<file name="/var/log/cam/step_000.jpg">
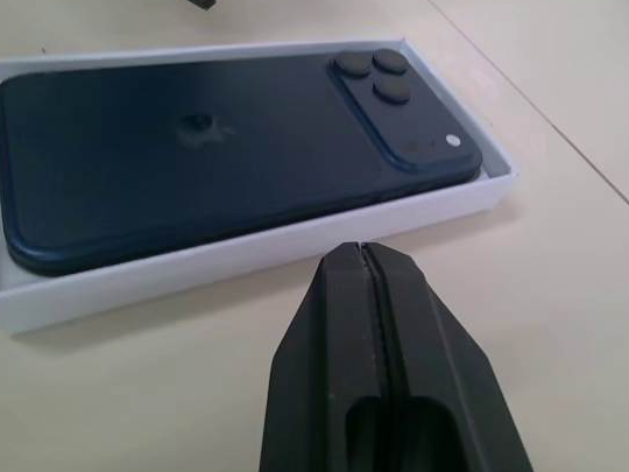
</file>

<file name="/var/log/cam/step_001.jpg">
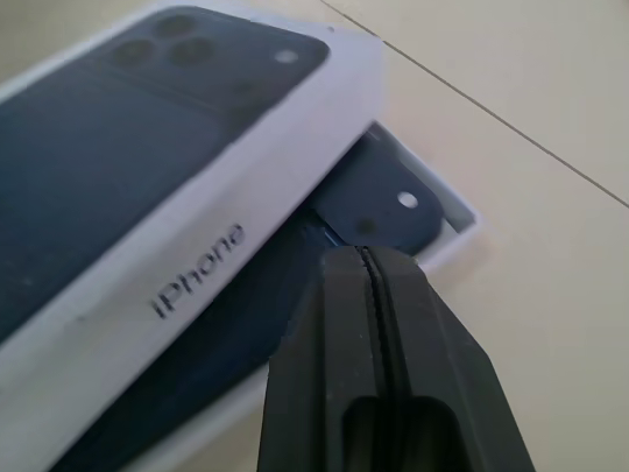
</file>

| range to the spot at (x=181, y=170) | 11.6 centimetres |
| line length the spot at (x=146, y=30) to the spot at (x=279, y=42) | 5.6 centimetres |
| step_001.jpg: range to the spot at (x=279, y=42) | 14.7 centimetres |
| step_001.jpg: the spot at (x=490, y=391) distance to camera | 6.1 centimetres |
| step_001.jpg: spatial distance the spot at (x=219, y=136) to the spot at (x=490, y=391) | 9.2 centimetres |
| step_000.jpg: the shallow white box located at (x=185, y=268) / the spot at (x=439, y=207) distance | 9.9 centimetres |
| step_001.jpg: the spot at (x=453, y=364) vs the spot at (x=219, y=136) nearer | The spot at (x=453, y=364) |
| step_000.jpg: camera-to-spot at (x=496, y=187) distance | 18.6 centimetres |
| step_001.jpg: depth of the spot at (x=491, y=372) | 6.4 centimetres |
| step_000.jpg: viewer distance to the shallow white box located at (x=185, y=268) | 13.7 centimetres |
